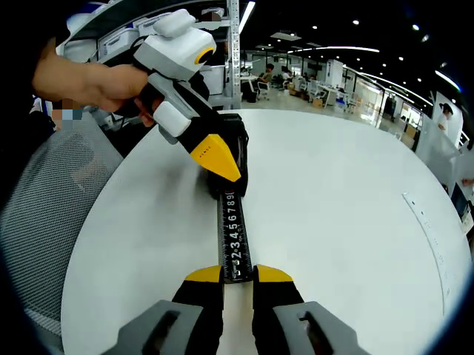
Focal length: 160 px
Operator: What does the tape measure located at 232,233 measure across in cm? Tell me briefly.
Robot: About 2.3 centimetres across.
